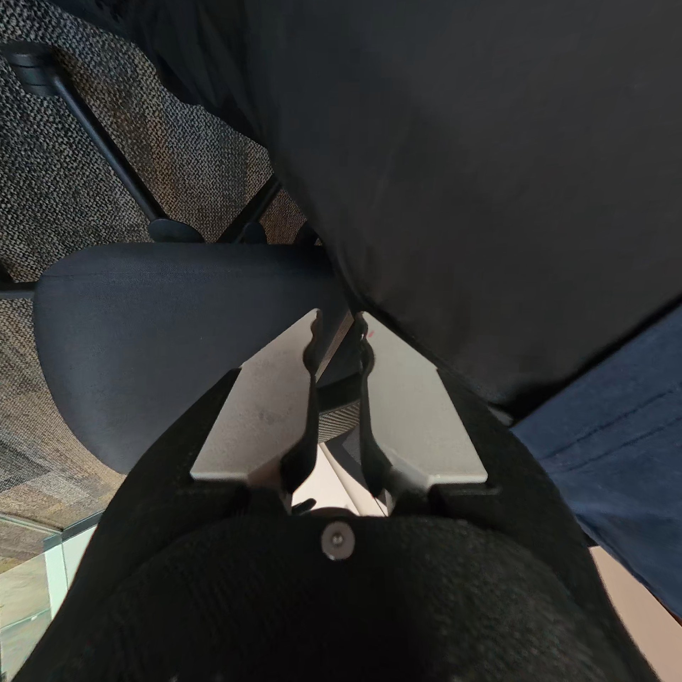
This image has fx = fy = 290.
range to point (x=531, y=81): 7cm
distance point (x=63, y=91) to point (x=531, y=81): 63cm
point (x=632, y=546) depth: 11cm
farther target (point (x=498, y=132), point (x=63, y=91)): point (x=63, y=91)
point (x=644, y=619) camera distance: 152cm
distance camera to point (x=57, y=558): 146cm
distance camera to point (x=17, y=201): 53cm
